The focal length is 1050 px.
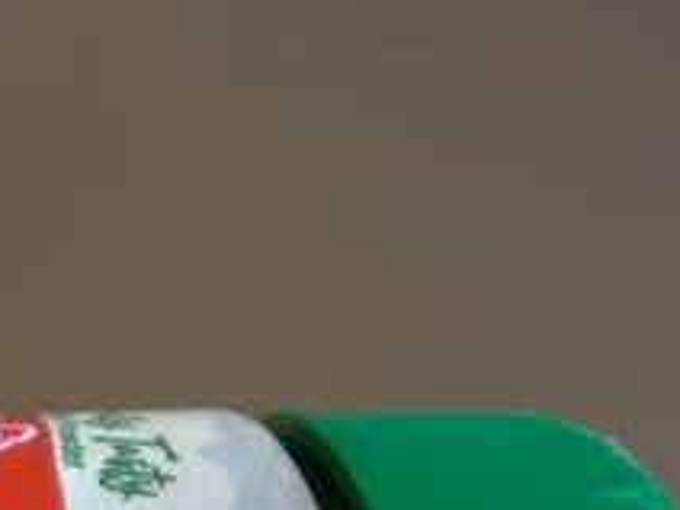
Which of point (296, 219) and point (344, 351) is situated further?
point (344, 351)

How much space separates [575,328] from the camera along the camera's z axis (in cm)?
73.6

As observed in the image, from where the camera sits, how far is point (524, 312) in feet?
2.366

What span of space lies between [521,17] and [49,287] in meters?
0.312

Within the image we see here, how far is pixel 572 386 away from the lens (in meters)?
0.760

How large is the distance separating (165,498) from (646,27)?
614 mm

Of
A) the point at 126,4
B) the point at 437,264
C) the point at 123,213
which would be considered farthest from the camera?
the point at 437,264

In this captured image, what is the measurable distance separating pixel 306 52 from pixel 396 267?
0.155 m

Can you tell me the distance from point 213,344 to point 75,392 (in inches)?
3.92

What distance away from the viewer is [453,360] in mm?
730

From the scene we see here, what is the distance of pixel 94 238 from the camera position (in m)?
0.632

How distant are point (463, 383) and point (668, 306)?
0.444 ft

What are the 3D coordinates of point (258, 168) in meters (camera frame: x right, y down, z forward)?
(-0.050, -0.051, 0.632)

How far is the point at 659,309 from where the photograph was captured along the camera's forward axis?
0.740 metres

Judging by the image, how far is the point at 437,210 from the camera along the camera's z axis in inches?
26.42

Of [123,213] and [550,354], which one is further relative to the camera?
[550,354]

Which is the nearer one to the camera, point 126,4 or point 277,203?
point 126,4

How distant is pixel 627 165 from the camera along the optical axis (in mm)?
681

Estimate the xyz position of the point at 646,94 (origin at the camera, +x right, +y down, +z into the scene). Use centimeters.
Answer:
(16.6, -8.8, 66.1)

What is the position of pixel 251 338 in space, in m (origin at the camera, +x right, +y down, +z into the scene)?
(-0.059, 0.055, 0.690)

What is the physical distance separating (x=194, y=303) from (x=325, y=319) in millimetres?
87

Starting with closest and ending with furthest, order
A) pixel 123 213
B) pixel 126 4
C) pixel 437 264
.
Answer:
pixel 126 4 → pixel 123 213 → pixel 437 264

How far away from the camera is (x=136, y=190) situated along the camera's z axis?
24.50 inches
